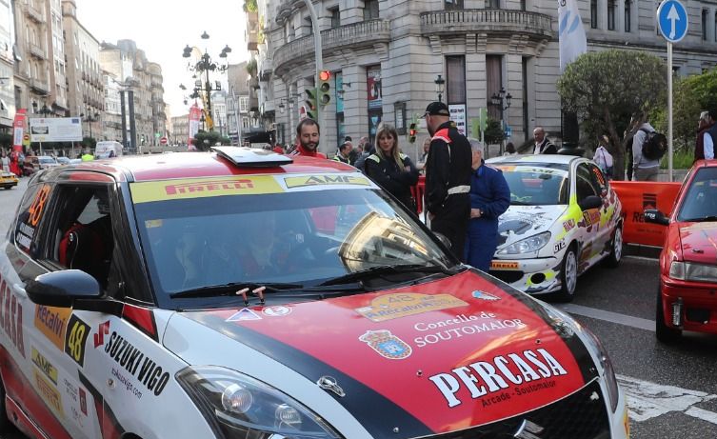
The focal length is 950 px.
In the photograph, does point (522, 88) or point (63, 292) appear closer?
point (63, 292)

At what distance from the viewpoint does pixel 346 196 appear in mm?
4448

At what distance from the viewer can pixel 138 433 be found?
3133 millimetres

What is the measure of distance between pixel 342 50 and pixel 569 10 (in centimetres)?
4379

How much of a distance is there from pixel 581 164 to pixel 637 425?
6.57 metres

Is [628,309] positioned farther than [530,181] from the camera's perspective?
No

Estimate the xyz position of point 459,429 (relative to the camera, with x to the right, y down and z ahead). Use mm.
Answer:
(293, 611, 2731)

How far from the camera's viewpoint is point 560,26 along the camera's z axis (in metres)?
16.7

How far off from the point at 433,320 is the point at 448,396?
1.77ft

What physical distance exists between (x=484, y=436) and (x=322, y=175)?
2.06m

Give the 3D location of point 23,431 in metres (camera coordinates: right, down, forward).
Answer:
(-1.65, 1.07, 4.98)

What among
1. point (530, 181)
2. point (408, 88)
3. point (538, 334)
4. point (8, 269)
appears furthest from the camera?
point (408, 88)

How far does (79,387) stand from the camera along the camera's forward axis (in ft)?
12.5

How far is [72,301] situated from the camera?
370 centimetres

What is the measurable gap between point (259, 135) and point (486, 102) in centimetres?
4818

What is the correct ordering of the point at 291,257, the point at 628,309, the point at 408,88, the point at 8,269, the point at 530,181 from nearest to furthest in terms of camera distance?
the point at 291,257 < the point at 8,269 < the point at 628,309 < the point at 530,181 < the point at 408,88

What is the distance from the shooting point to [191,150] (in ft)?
16.8

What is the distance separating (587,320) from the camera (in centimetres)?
850

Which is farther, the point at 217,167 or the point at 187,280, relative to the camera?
the point at 217,167

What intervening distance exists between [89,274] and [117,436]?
74 centimetres

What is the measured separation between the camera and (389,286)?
383 cm

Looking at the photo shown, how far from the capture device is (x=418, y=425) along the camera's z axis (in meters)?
2.72

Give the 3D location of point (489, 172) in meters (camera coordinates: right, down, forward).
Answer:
(1.24, -0.44, 8.92)
